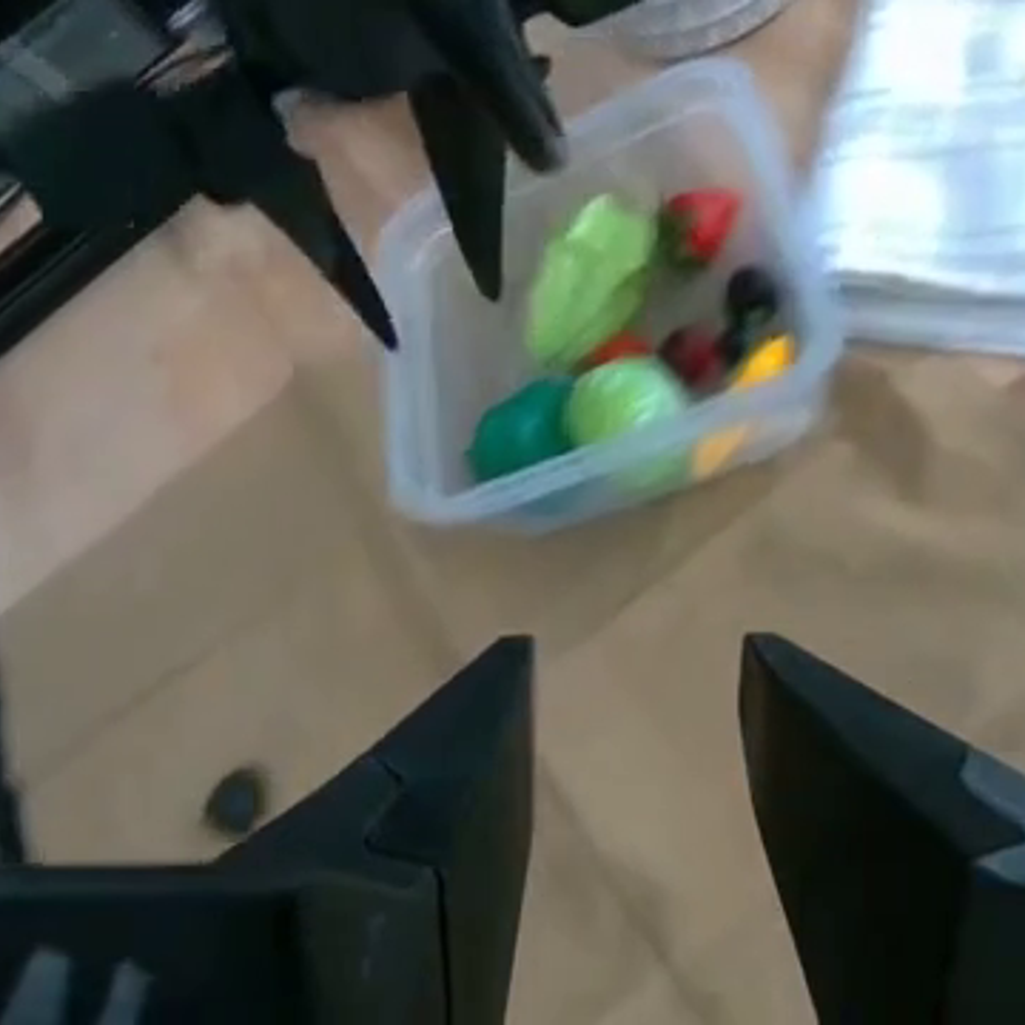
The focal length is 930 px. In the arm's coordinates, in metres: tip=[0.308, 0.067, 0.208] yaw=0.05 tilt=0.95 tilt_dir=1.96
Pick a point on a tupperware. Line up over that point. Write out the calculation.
Tupperware: pixel (602, 314)
Where the gripper would land: (895, 892)
Error right in the image ~ -0.075 m
Error up in the image ~ 0.226 m
Image right, in the arm's axes = (cos(yaw), sin(yaw)) = (cos(0.05), sin(0.05)) = (0.999, 0.050)
Image up, in the arm's axes = (-sin(yaw), cos(yaw)) = (-0.050, 0.999)
Move = error right * image right + error up * image up = -0.075 * (0.999, 0.050) + 0.226 * (-0.050, 0.999) = (-0.086, 0.222) m
New position = tip + move = (0.308, 0.067) + (-0.086, 0.222) = (0.222, 0.289) m
Distance to move = sqrt((-0.086)**2 + 0.222**2) = 0.238 m
Lined up before the move (within 0.02 m)? 0.238 >= 0.02, so no
